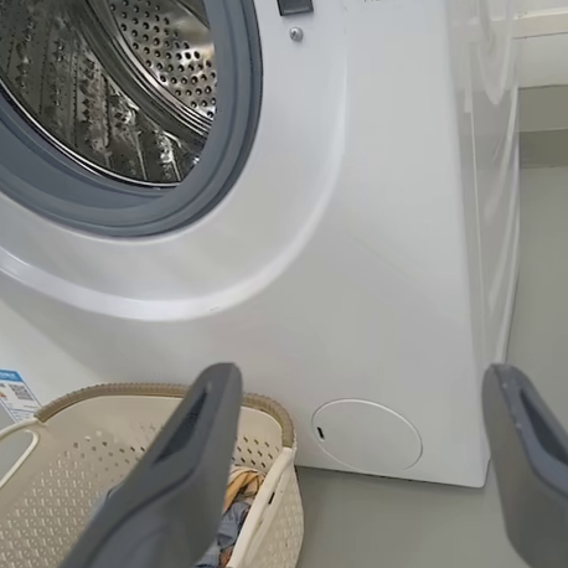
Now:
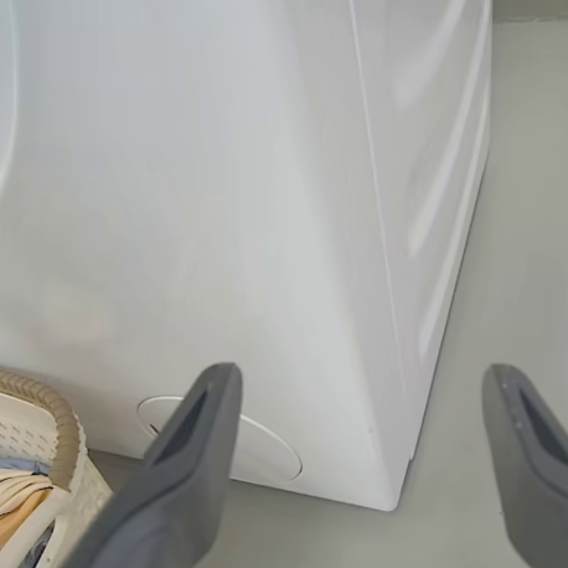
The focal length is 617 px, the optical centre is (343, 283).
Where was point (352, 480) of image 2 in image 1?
[457, 464]
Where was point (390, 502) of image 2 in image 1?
[481, 481]
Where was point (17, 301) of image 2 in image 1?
[263, 335]
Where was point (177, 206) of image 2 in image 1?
[391, 267]
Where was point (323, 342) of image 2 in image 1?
[457, 345]
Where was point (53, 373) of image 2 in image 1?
[263, 390]
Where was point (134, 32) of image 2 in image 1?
[395, 186]
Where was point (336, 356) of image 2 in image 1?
[464, 354]
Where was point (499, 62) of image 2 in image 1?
[522, 196]
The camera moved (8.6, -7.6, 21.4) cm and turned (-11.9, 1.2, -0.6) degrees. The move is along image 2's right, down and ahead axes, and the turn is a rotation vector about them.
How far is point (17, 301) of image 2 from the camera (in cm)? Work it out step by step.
Match in image 1: (263, 335)
Lens distortion: small
Without the rotation = (263, 335) rotated by (11.9, -1.2, 0.6) degrees = (250, 205)
Shift in x = 250 - 17 = 233 px
Pixels from centre = 250 - 343 = -93 px
Depth = (focal length * move right - pixels from centre * move ahead) / shift = (617 * 8.6 - (-93) * 21.4) / 233 = (5306.2 - (-1990.2)) / 233 = 7296.4 / 233 = 31.3 cm
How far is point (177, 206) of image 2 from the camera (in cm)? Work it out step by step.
Match in image 1: (391, 267)
Lens distortion: small
Without the rotation = (391, 267) rotated by (11.9, -1.2, 0.6) degrees = (380, 137)
Shift in x = 380 - 177 = 203 px
Pixels from centre = 380 - 343 = 37 px
Depth = (focal length * move right - pixels from centre * move ahead) / shift = (617 * 8.6 - 37 * 21.4) / 203 = (5306.2 - 791.8) / 203 = 4514.4 / 203 = 22.2 cm
